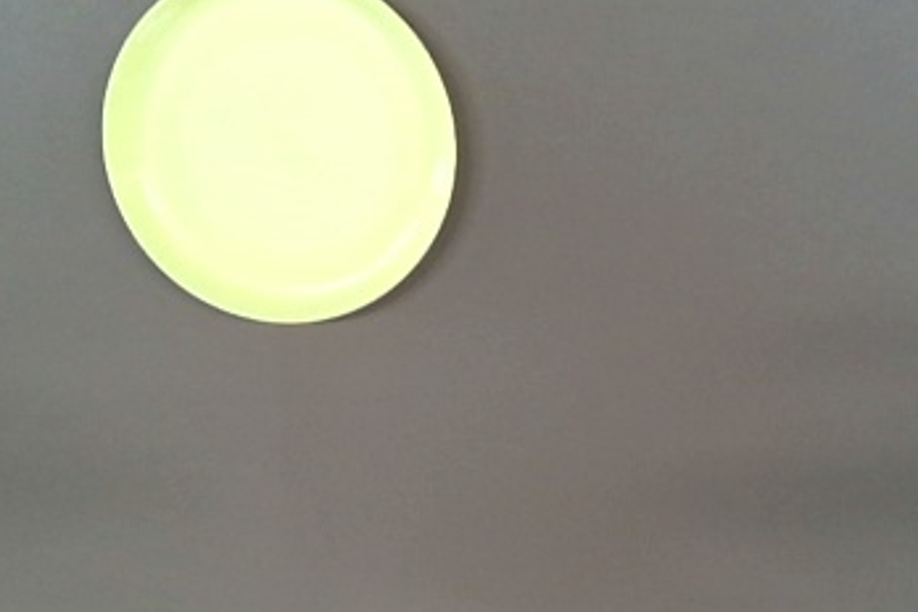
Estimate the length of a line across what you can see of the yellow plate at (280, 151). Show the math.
Physical size ≈ 18.6 cm
Edges: (104, 141), (455, 141)
Size in the image = 455 - 104 = 351 px
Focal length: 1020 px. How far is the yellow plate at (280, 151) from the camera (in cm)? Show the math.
Depth = focal length * physical size / size in the image = 1020 * 18.6 / 351 = 54.1 cm
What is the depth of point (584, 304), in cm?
57.4
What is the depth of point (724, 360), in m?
0.583
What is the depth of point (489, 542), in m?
0.623
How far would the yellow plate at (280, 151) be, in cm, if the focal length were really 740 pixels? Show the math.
Depth = focal length * physical size / size in the image = 740 * 18.6 / 351 = 39.2 cm
